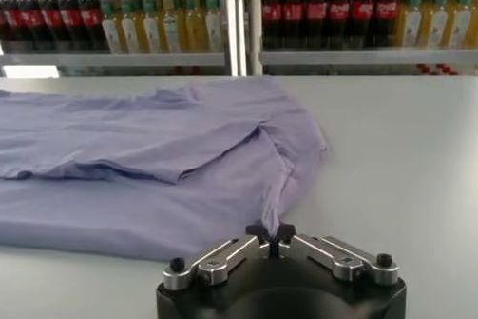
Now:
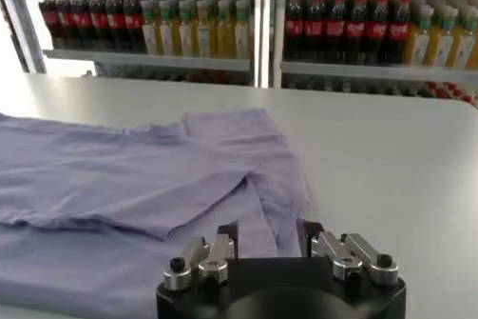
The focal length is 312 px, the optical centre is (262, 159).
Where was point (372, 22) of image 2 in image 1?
[358, 1]
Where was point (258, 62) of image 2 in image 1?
[235, 56]
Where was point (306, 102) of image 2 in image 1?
[289, 90]
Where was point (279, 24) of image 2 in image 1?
[255, 14]
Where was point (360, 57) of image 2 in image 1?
[347, 42]
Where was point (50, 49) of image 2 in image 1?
[0, 54]
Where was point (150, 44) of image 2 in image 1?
[112, 41]
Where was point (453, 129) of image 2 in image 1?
[474, 110]
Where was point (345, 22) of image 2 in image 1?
[327, 3]
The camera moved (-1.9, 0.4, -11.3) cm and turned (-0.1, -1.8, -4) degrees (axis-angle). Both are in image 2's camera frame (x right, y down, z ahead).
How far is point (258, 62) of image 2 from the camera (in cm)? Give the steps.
In image 1: (235, 56)
Lens distortion: small
With the camera's turn undone = (235, 56) rotated by (0.1, 1.8, 4) degrees = (252, 54)
Disparity in y = 54 - 62 = -8 px, too small to triangulate
Depth by eye ≈ 103.4 cm
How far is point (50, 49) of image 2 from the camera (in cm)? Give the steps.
In image 1: (0, 54)
Lens distortion: small
With the camera's turn undone = (0, 54) rotated by (0.1, 1.8, 4) degrees = (24, 39)
Disparity in x = 24 - 50 = -26 px
Pixels from centre = 24 - 262 = -238 px
Depth = (focal length * move right - pixels from centre * move ahead) / disparity = (312 * (-1.9) - (-238) * (-11.3)) / (-26) = (-592.8 - 2689.4) / (-26) = -3282.2 / (-26) = 126.2 cm
